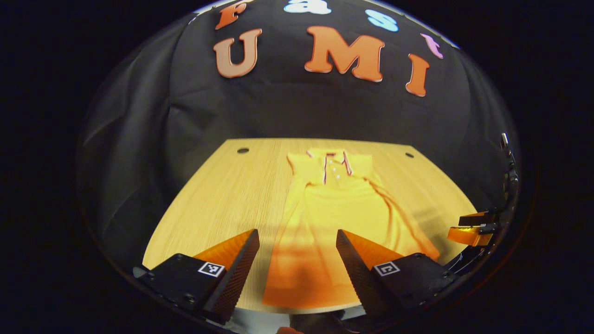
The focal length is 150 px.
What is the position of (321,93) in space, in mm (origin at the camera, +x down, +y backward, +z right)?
(-378, -562, 109)

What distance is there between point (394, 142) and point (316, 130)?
0.450m

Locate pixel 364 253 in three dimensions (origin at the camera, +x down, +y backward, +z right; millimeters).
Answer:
(75, -91, 53)

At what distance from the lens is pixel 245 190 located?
343mm

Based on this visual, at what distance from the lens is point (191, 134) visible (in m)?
0.570

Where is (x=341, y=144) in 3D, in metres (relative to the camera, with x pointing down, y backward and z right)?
(-0.122, -0.611, 0.194)

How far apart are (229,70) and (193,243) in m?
0.717

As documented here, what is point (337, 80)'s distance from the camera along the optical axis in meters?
0.518

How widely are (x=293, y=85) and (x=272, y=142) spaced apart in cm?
30.3

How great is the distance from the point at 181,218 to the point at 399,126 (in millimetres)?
951

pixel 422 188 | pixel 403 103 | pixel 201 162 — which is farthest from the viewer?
pixel 201 162

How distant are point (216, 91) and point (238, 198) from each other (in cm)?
56.7

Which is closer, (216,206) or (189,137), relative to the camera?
(216,206)

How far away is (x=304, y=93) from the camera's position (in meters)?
0.563

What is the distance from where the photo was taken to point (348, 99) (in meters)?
0.570

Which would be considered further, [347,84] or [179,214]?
[347,84]

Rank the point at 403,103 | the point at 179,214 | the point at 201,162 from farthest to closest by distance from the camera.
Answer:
the point at 201,162
the point at 403,103
the point at 179,214

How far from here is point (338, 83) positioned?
52.4cm

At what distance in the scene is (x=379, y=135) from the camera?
663 mm

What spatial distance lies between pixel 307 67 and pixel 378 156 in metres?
0.509

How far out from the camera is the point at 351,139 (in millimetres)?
688

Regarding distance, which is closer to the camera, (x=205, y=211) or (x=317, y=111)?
(x=205, y=211)

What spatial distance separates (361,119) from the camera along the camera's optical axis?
0.623 m
